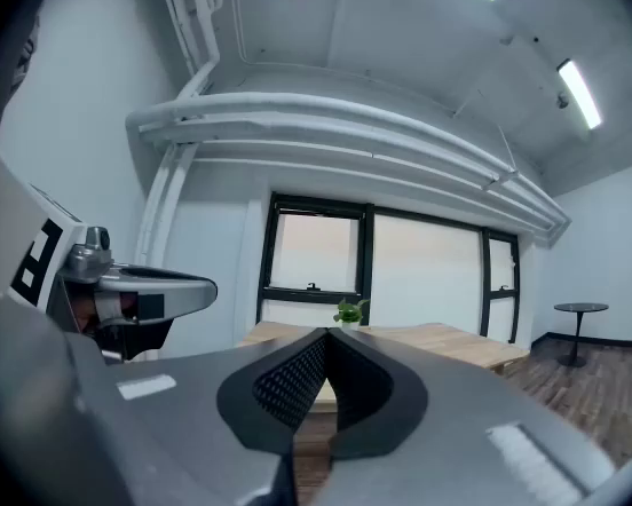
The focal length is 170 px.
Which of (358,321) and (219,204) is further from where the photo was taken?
(219,204)

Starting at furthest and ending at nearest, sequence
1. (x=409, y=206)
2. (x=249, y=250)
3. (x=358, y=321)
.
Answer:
(x=409, y=206), (x=249, y=250), (x=358, y=321)

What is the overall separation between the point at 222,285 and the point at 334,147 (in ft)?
4.250

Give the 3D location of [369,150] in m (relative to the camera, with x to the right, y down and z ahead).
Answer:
(0.364, -0.717, 1.065)

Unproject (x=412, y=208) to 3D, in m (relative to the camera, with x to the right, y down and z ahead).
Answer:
(0.942, -0.430, 1.514)

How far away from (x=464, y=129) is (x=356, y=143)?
1.676m

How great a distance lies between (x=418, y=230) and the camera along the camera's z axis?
5.335 feet

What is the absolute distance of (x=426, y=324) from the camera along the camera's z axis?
1120 mm

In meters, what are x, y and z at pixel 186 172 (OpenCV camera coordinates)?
(-0.972, -0.583, 1.060)

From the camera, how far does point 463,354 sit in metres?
0.582

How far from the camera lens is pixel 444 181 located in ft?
4.276

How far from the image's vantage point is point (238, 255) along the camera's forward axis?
1.186 meters

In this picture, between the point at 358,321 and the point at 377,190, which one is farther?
the point at 377,190

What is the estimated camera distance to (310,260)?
60.77 inches

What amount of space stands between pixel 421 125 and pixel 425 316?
1680 mm

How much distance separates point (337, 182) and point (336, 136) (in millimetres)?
361

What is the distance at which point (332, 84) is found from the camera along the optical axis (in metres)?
1.334

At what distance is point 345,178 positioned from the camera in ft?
4.249

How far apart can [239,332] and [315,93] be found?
214.5 centimetres

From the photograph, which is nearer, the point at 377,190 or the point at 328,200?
the point at 377,190

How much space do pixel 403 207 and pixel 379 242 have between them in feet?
1.348

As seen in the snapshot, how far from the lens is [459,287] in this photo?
157.6cm

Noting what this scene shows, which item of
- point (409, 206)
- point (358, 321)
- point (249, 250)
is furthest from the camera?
point (409, 206)
